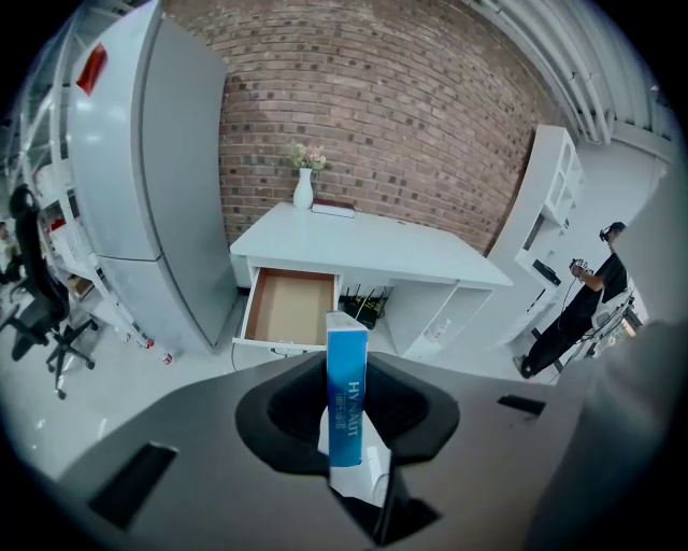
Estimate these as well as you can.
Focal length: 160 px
<question>Tell me if the small blue box at x=347, y=377 is farther away than the open drawer at x=287, y=308.</question>
<answer>no</answer>
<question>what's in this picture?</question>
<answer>a gripper holds a blue and white box in front of a white desk with an open drawer, with a brick wall behind it and a tall fridge-like cabinet to the left.</answer>
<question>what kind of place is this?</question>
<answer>an indoor room, maybe an office or lab</answer>
<question>Estimate the real-world distance between pixel x=278, y=337 and the small blue box at x=347, y=377. (in metres)</question>
<answer>0.588 metres</answer>
<question>Which of pixel x=493, y=223 or pixel x=271, y=223 is the shorter distance from the camera?</question>
<answer>pixel x=271, y=223</answer>
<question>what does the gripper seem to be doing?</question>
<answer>probably putting a box in a drawer</answer>
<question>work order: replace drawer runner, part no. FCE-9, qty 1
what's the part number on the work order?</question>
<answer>the part number is FCE-9.</answer>
